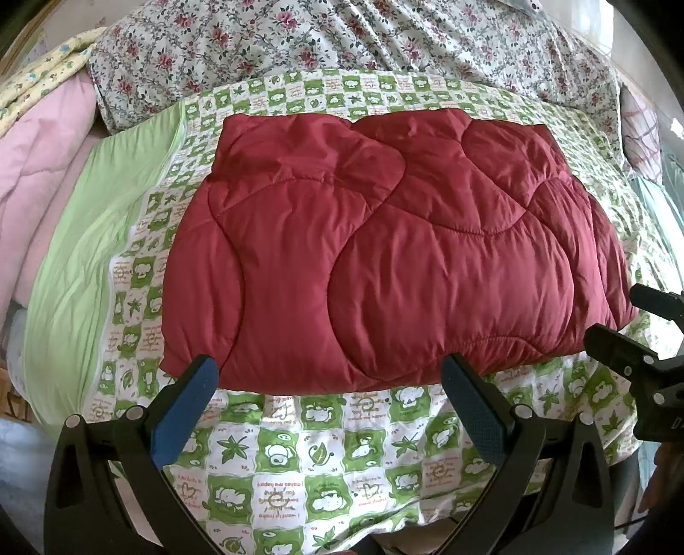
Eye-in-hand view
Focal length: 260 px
Distance of the bed at (298,451) from the lens? A rough figure will do. Reply in plain English.

Roughly 20 cm.

distance from camera to the spot at pixel (464,253)? A rough figure will do. Reply in plain English.

That's 16 cm.

what depth is the spot at pixel (214,263) at
A rough figure will do. Reply in plain English.

Roughly 19 cm.

Depth estimate for the spot at pixel (456,366), please. A rough figure will do. Reply in plain English.

Estimated at 9 cm.

How far is the spot at pixel (134,362) from me, looking through this camera? A rough figure will do. Reply in plain English.

About 24 cm.

whether the spot at pixel (310,54) is farther from the viewer than the spot at pixel (349,443)
Return a boolean.

true

Depth estimate for the spot at pixel (396,425), please. A rough figure will do. Reply in plain English.

21 cm, roughly.

